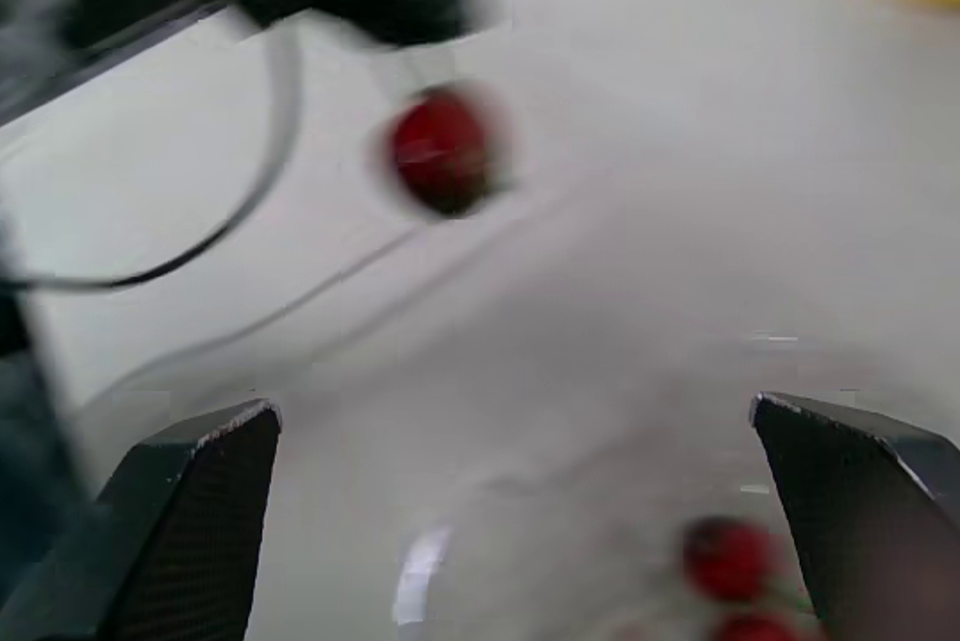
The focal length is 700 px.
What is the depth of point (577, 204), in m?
0.36
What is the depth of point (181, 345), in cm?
37.2
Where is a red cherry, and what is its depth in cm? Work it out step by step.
Pixel: (727, 550)
Opposite edges: (728, 518), (728, 600)
Size in pixels = 600 - 518 = 82 px
Physical size ≈ 2.5 cm
Depth = focal length * physical size / size in pixels = 700 * 2.5 / 82 = 21.3 cm
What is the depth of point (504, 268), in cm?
35.1
